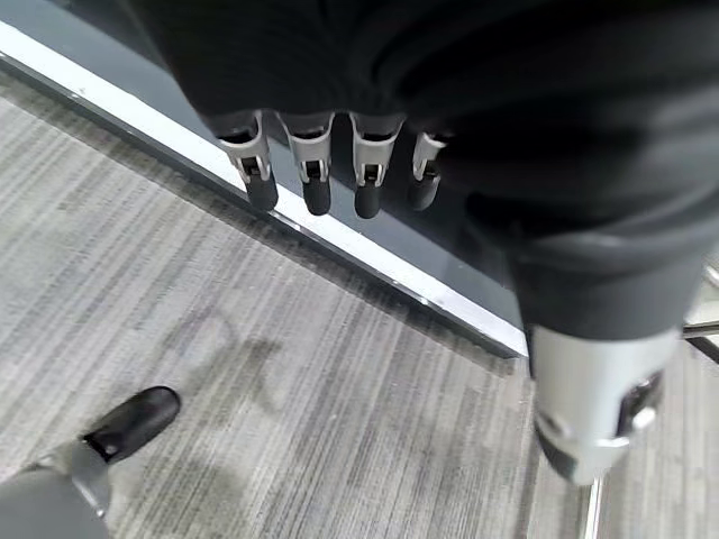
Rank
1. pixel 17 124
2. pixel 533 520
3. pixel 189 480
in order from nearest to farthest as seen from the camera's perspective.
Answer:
pixel 189 480, pixel 17 124, pixel 533 520

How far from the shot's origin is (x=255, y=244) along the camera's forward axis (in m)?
0.64

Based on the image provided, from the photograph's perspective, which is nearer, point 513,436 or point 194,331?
point 194,331

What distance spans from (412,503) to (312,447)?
0.675 feet

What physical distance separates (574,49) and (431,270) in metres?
0.54

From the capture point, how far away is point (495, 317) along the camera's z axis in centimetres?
59.8

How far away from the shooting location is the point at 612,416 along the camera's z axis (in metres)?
0.06

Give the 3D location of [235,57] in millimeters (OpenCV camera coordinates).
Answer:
(-26, -46, 70)

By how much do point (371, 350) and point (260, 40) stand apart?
0.62 meters

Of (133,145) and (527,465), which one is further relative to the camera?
(527,465)

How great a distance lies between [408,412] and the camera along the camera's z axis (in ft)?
2.15

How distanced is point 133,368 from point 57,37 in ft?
1.52

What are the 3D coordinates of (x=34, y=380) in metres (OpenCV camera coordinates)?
(-0.447, 0.123, 0.470)

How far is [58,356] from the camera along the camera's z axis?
19.20 inches

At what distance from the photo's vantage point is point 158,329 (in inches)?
21.38

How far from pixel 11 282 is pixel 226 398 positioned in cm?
33.8

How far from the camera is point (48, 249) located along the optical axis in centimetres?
51.9

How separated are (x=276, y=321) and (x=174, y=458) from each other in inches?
9.69

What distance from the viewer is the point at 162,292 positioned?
1.836 ft

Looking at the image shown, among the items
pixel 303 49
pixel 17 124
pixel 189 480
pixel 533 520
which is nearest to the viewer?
pixel 303 49

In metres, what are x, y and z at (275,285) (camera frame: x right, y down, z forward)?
(-0.164, -0.006, 0.632)

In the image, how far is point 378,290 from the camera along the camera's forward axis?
70.9 cm

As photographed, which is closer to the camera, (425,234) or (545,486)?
(425,234)
